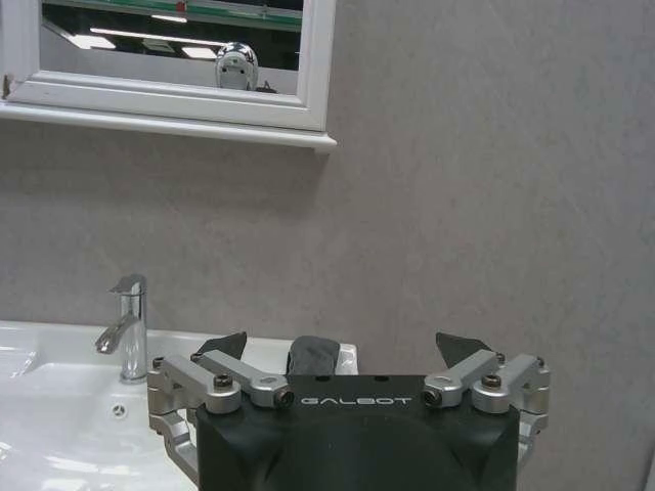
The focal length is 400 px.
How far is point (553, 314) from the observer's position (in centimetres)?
79.4

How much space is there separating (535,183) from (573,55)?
231 millimetres

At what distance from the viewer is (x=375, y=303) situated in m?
0.768

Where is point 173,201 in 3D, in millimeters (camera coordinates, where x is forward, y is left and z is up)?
(712, 268, 85)

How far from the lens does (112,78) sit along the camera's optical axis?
0.590m

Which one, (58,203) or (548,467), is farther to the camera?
(548,467)

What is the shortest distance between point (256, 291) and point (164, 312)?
0.589 feet

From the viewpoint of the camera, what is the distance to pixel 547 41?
0.693 meters

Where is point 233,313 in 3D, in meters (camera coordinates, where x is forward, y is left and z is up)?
(0.758, 0.170, -0.125)

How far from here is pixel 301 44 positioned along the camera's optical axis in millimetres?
589

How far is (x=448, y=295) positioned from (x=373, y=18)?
519 millimetres

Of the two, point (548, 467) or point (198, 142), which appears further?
point (548, 467)

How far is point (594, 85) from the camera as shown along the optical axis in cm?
71.3

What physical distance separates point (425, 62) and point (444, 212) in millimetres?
266

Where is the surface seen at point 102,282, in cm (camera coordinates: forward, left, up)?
(73.2, 40.8, -6.5)

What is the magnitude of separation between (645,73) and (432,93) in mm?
393

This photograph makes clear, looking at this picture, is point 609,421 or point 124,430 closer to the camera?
point 124,430

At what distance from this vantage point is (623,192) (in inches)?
29.70

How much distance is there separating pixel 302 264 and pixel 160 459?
392 mm

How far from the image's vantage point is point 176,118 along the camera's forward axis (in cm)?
59.3

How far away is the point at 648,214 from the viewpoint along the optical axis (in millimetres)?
765
